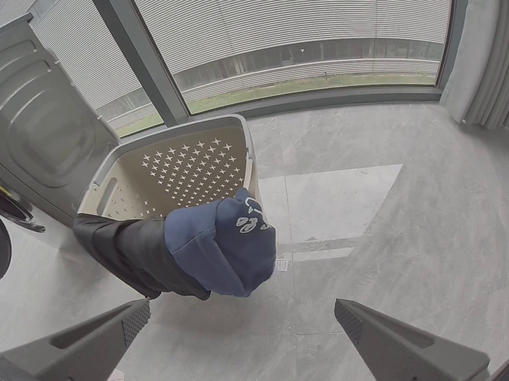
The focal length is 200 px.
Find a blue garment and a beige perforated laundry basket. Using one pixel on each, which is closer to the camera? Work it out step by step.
Blue garment: at (223, 241), depth ≈ 25.3 cm
Beige perforated laundry basket: at (192, 163), depth ≈ 51.2 cm
Compare the depths: 25.3 < 51.2
Closer to the camera: blue garment
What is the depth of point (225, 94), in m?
0.960
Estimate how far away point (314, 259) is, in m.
0.527
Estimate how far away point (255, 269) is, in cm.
32.8
